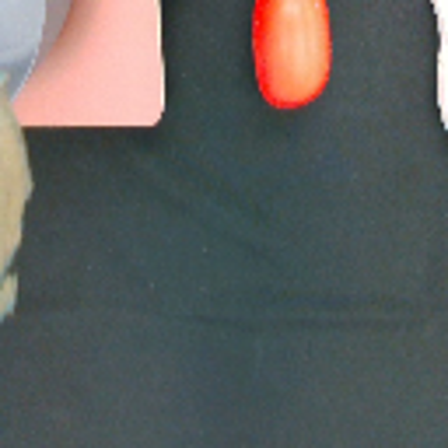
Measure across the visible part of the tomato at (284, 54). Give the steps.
Actual span ~ 5.0 cm
Edges: (253, 54), (330, 54)
Span in the image = 330 - 253 = 77 px
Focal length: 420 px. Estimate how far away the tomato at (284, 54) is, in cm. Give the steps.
Distance from the camera = focal length * actual span / span in the image = 420 * 5.0 / 77 = 27.3 cm
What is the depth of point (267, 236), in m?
0.358
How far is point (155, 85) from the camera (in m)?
0.278
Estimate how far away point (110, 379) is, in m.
0.393
